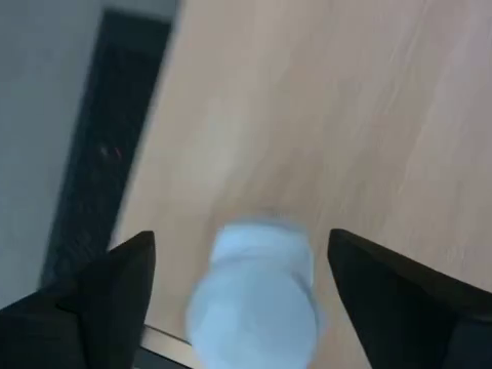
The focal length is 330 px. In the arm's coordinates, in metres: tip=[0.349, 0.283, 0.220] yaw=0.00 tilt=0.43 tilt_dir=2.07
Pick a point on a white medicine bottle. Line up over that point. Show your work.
White medicine bottle: pixel (255, 297)
Spot straight below the gripper: (241, 246)
Error right in the image ≈ 0.006 m
Error up in the image ≈ -0.013 m
Image right, in the arm's axes = (cos(yaw), sin(yaw)) = (cos(0.00), sin(0.00)) = (1.000, 0.000)
Image up, in the arm's axes = (-sin(yaw), cos(yaw)) = (0.000, 1.000)
Move = error right × image right + error up × image up = 0.006 × (1.000, 0.000) + (-0.013) × (0.000, 1.000) = (0.006, -0.013) m
Goal = tip + move = (0.349, 0.283) + (0.006, -0.013) = (0.355, 0.270) m
Distance to move = √(0.006² + (-0.013)²) = 0.014 m
Lined up before moving (within 0.02 m)? 0.014 < 0.02, so yes
